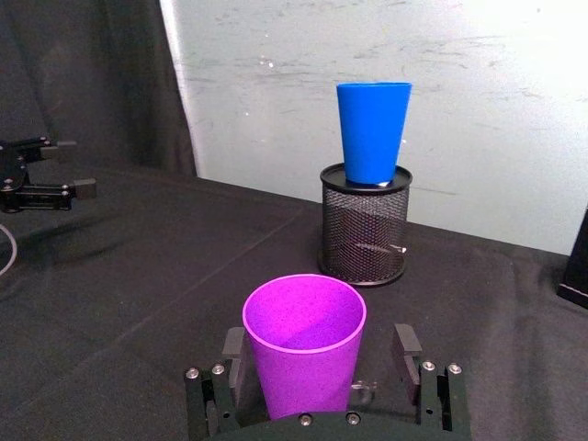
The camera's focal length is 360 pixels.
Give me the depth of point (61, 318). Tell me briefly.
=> It's roughly 31.3 cm from the lens.
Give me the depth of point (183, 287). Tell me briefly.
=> It's roughly 35.2 cm from the lens.
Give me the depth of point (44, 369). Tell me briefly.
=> It's roughly 26.1 cm from the lens.
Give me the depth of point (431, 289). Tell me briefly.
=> It's roughly 33.7 cm from the lens.
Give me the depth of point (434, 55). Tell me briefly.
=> It's roughly 62.6 cm from the lens.
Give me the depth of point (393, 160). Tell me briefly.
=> It's roughly 31.6 cm from the lens.
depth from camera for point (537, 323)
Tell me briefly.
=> It's roughly 29.0 cm from the lens.
